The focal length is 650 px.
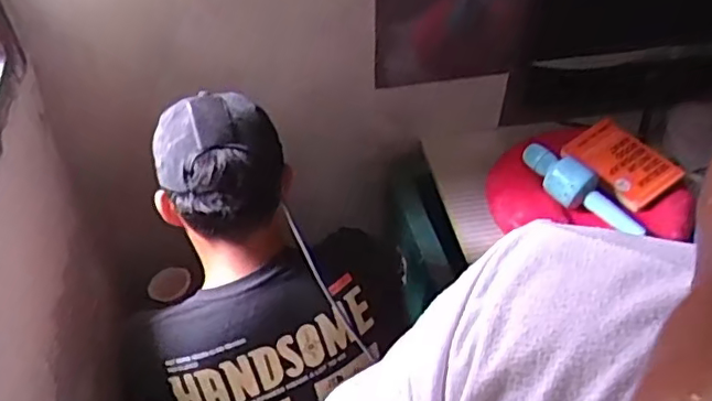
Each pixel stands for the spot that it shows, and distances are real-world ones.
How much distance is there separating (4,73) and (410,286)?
80.2 centimetres

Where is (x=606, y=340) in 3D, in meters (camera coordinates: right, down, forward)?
(0.095, 0.054, 0.249)

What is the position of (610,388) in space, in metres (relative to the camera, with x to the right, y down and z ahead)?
(0.094, 0.070, 0.242)

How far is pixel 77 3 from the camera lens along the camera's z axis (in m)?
1.179

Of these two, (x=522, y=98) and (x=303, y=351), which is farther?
(x=522, y=98)

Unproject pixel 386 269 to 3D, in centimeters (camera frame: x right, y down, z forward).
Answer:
(5.6, 12.8, 121.6)

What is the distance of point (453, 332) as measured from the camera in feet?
0.975

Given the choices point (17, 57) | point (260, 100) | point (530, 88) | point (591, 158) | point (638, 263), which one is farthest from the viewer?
point (260, 100)

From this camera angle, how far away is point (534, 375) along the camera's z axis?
26.1 cm

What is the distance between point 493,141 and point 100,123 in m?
0.882

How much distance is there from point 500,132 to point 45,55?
95.6 centimetres

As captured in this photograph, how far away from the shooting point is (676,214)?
46.13 inches

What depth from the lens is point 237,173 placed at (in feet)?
2.890

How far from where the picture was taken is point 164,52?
52.62 inches

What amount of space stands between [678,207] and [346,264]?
60.6cm

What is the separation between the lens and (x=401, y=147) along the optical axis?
1467 mm

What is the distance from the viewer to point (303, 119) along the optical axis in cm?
145.0

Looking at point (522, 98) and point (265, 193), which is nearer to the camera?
point (265, 193)

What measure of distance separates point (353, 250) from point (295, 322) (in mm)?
250

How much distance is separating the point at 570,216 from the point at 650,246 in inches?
35.96

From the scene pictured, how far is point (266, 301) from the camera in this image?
36.91 inches

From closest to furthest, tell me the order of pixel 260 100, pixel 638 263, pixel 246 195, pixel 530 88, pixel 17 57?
1. pixel 638 263
2. pixel 246 195
3. pixel 17 57
4. pixel 530 88
5. pixel 260 100

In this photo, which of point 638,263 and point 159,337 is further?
point 159,337
